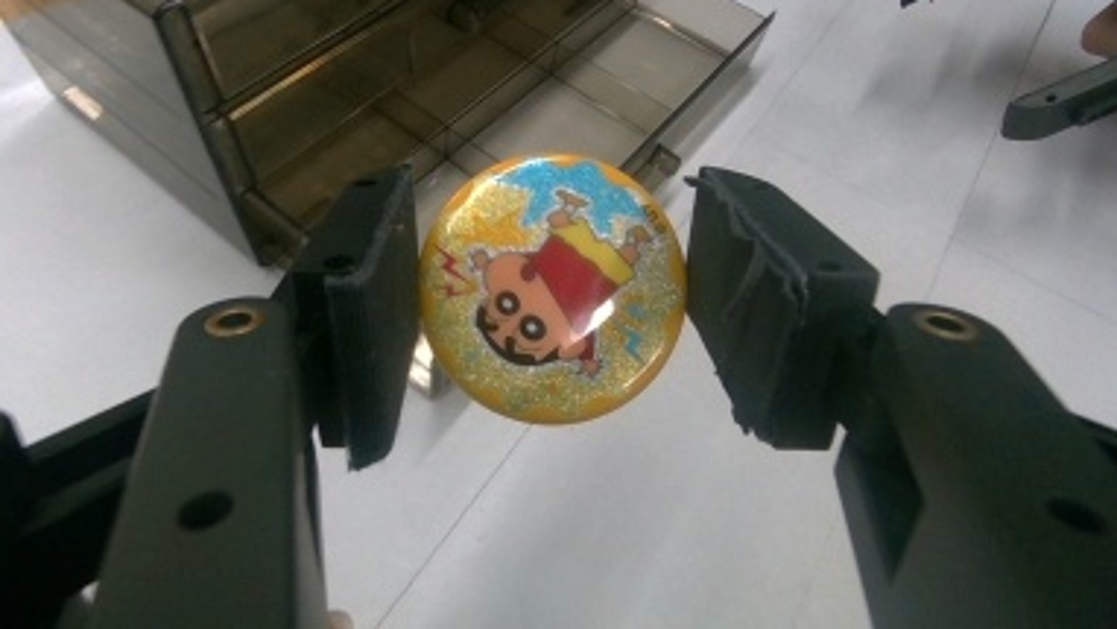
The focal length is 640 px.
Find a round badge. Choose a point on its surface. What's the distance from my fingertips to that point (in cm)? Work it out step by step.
Where the fingertips would meet: pixel (539, 250), depth ≈ 10.8 cm
Round badge: pixel (551, 255), depth ≈ 9.3 cm
Ahead = object depth − fingertip depth = 9.3 − 10.8 = -1.5 cm
Right of the fingertips ≈ 0.1 cm
Down from the fingertips ≈ 0.1 cm
Total distance = √(ahead² + right² + down²) = √((-1.5)² + 0.1² + 0.1²) = 1.5 cm
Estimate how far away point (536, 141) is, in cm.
26.9
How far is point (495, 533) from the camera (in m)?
0.184
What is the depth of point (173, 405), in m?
0.061
